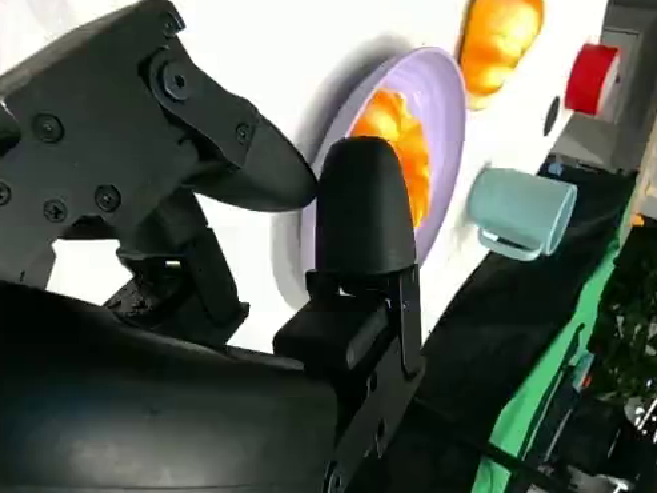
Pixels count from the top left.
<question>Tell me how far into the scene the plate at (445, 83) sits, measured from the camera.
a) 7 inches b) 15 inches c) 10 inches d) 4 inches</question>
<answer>b) 15 inches</answer>
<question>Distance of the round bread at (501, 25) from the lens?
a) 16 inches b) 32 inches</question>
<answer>a) 16 inches</answer>
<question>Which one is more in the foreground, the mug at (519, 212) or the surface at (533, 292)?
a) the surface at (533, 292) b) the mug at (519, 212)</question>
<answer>b) the mug at (519, 212)</answer>
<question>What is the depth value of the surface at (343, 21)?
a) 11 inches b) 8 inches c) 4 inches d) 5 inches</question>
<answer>a) 11 inches</answer>
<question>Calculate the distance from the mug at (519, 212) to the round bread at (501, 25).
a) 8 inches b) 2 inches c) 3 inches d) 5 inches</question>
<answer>a) 8 inches</answer>
